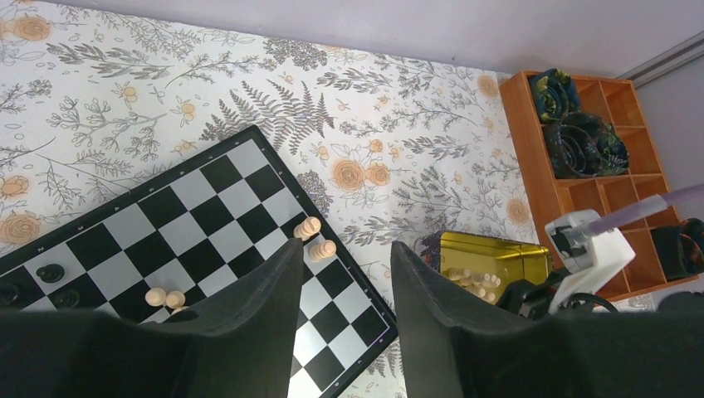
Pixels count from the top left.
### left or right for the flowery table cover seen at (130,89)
Left.

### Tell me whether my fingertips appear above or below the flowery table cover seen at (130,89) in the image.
Below.

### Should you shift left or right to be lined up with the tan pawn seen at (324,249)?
Left.

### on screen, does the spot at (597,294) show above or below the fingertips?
Below.

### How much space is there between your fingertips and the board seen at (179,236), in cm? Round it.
25 cm.

